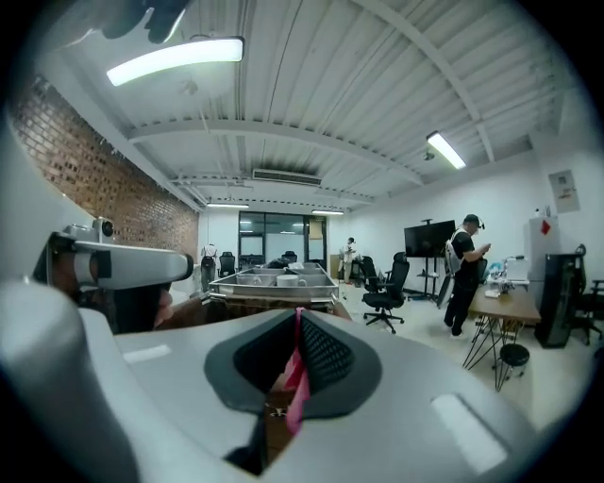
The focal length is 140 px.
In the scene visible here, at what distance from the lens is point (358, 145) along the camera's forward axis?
229.0cm

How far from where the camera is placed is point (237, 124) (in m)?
1.591

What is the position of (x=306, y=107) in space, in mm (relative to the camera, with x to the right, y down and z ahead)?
(47, -1477, 1590)

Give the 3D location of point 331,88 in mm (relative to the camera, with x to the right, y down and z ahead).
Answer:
(346, -1568, 1322)

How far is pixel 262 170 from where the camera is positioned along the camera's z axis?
2.679m

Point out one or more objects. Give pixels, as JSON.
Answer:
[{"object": "black chair", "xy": [386, 295]}, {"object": "table", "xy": [505, 307]}]

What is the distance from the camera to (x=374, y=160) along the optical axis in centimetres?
236.0

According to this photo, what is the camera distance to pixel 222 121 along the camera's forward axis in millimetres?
1519

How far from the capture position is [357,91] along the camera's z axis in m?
1.337

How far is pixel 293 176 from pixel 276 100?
5.130 feet

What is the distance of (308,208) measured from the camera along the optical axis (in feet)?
15.180

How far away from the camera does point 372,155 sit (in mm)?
2360
